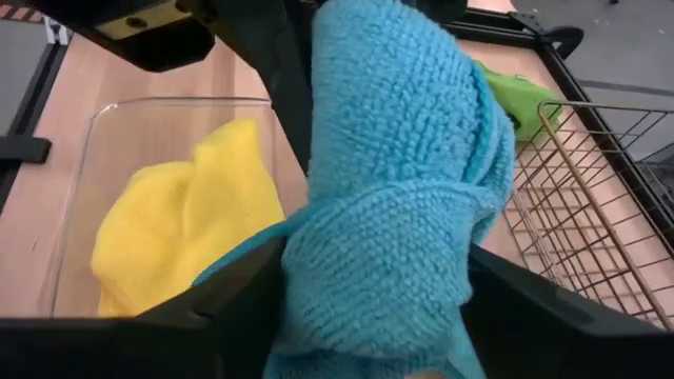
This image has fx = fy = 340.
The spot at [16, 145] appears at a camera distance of 29.3 cm.
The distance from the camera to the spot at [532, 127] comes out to 42.3 cm.
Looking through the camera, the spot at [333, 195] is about 7.4 cm away.
